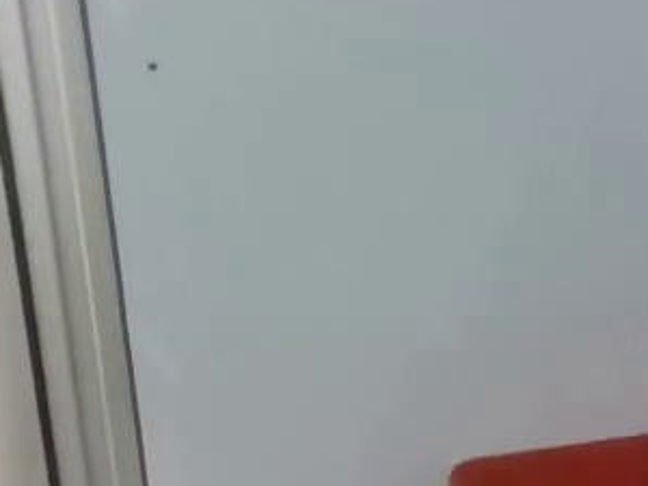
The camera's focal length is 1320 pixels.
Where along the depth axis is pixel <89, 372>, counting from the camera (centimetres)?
16.4cm
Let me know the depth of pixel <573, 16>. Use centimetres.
16.7cm
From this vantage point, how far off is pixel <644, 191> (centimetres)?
17.1cm
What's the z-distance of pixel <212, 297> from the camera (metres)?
0.164m
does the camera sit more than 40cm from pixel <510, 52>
no
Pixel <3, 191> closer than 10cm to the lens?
no
